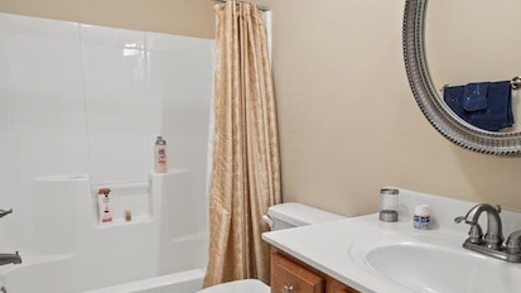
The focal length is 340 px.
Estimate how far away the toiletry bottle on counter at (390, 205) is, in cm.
126.8
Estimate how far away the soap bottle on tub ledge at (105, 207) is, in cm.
226.6
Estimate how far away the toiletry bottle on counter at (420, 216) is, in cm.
117.2
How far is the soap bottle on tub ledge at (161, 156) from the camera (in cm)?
240.6
